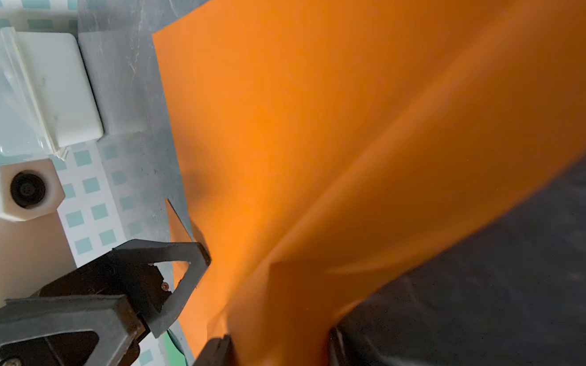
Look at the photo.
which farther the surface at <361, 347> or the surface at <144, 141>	The surface at <144, 141>
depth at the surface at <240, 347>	0.10 m
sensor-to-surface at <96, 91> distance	0.40 m
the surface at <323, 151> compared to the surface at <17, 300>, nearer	The surface at <323, 151>
